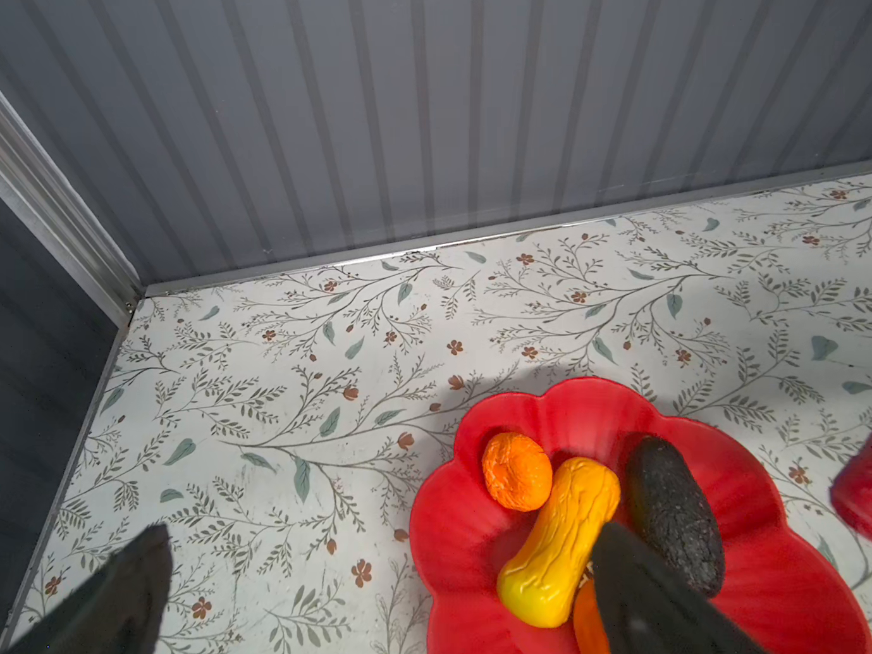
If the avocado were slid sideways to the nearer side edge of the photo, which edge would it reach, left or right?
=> Right.
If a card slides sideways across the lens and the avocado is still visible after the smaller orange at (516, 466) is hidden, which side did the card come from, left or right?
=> Left.
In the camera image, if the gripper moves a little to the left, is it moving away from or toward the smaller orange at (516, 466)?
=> Away from.
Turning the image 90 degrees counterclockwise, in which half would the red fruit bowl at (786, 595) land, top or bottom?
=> Top.
